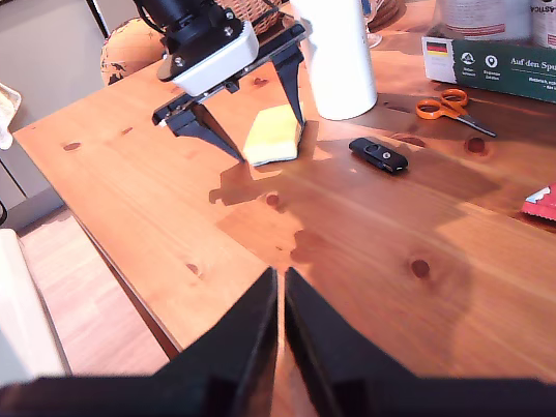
The width across the small yellow foam sponge works out to 6.0 centimetres.
